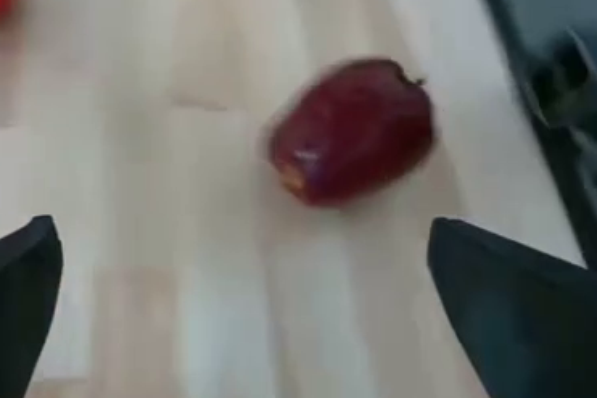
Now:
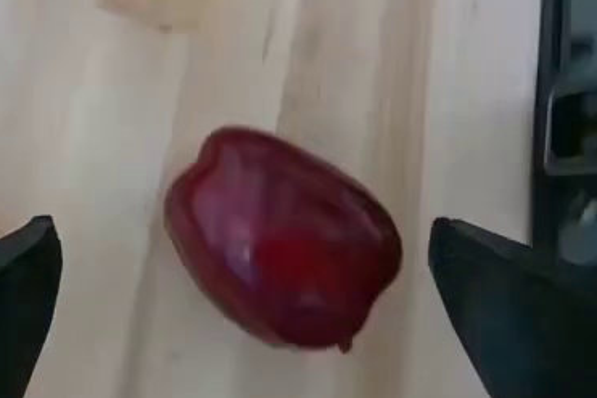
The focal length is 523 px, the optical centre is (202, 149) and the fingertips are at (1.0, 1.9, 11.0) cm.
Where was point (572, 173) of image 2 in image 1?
[564, 123]
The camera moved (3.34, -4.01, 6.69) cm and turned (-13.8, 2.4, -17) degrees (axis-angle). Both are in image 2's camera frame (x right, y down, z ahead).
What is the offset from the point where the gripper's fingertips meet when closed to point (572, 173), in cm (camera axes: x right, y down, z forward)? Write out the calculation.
Same point in image 1: (564, 123)
Lens distortion: small
With the camera's turn undone = (564, 123) rotated by (13.8, -2.4, 17) degrees = (549, 102)
Disparity in y = 102 - 173 = -71 px
Pixels from centre = 102 - 149 = -47 px
Depth = (focal length * move down - pixels from centre * move ahead) / disparity = (523 * (-4.01) - (-47) * 6.69) / (-71) = (-2097.23 - (-314.43)) / (-71) = -1782.8 / (-71) = 25.1 cm
Right of the camera: about 18.0 cm
Down from the camera: about 1.2 cm
From the fingertips = (right, down, depth) - fingertips = (18.0, 1.2, 25.1) - (1.0, 1.9, 11.0) = (17.0, -0.7, 14.1) cm
Between the fingers? no
